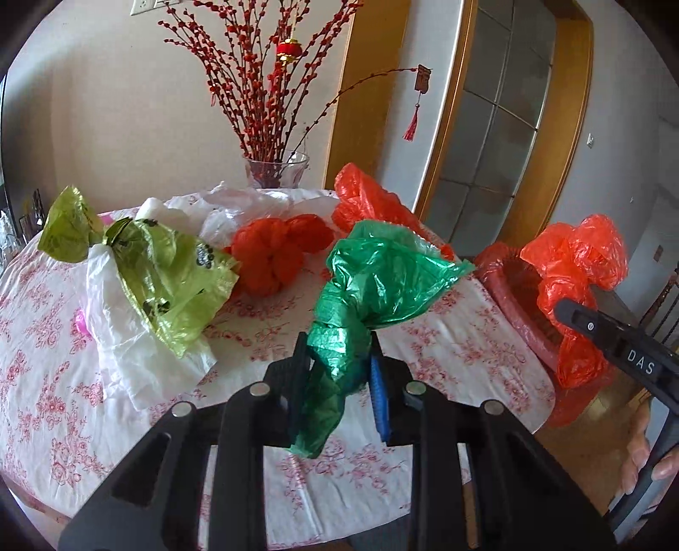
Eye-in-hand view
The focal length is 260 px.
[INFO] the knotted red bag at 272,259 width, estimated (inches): 2.4
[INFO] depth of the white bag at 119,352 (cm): 12.4
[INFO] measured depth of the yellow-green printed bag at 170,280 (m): 0.154
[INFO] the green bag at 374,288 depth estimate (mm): 116
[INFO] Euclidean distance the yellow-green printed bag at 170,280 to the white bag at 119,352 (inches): 2.5
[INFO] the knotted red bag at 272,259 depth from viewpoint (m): 0.204
